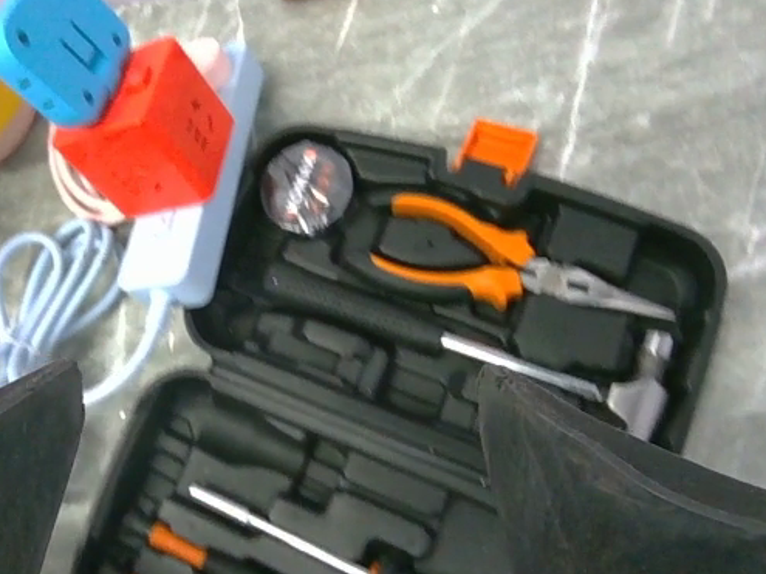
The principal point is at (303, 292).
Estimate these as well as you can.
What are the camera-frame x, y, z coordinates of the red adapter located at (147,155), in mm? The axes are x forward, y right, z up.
[316, -73, 64]
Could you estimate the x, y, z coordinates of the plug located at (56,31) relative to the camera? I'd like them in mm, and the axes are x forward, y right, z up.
[290, -107, 113]
